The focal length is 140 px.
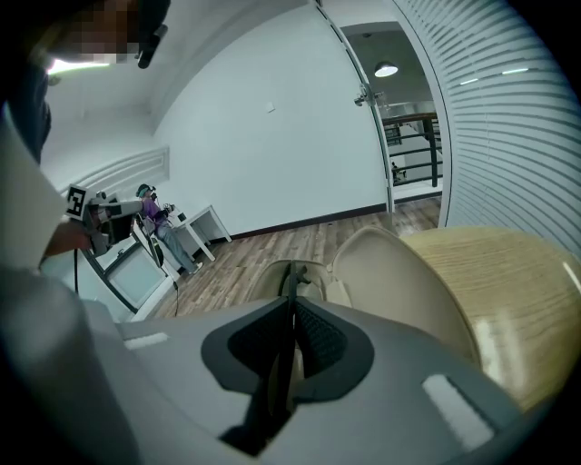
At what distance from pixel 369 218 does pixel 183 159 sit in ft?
8.98

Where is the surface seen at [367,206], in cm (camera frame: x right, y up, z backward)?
(84.3, 25.8, -142.4)

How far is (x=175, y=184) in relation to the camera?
2.02 m

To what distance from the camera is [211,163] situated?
5.284ft

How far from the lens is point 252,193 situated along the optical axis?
1.72 meters

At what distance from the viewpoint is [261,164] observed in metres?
1.48

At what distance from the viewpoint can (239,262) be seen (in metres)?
1.67

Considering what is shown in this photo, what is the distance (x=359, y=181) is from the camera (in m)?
1.30

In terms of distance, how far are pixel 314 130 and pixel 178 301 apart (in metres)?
2.64

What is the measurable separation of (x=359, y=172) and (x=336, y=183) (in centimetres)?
26.4

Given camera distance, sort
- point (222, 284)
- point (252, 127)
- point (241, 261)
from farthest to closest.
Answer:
point (241, 261)
point (222, 284)
point (252, 127)

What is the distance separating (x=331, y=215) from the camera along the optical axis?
5.292ft

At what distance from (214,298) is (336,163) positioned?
189.3 cm

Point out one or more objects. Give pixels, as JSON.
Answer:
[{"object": "case", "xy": [399, 278]}, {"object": "glasses", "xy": [288, 272]}]

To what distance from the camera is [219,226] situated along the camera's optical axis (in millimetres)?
2189

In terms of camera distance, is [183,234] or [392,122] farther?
[183,234]

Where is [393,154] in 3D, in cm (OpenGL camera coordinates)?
(108.4, 80.1, -116.5)

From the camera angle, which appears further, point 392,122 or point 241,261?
point 241,261
